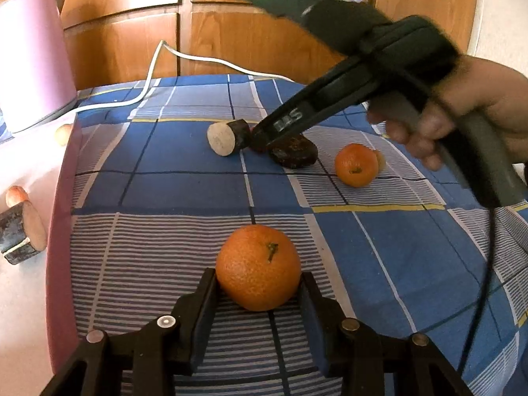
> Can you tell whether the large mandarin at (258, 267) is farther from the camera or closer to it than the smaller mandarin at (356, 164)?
Closer.
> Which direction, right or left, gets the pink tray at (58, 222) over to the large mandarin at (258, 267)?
Right.
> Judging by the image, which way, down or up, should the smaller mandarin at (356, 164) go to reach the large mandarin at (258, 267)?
Down.
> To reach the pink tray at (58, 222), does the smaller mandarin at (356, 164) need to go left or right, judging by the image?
Left.
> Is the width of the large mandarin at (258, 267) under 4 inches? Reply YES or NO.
YES.
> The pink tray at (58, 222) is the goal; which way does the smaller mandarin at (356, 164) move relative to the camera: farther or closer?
Closer.
